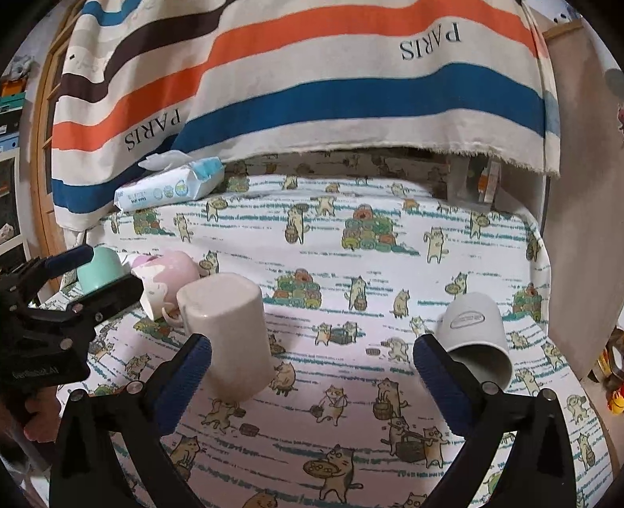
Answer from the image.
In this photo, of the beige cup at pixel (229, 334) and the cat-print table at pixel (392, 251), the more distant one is the cat-print table.
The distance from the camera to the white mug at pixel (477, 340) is 15.4 centimetres.
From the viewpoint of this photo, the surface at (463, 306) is 21.9 centimetres away.
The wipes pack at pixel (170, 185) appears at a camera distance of 33.6 centimetres.
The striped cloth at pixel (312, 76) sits 29.3 centimetres from the camera.
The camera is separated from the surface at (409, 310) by 32.7 centimetres.
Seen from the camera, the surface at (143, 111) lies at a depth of 30.6 centimetres.
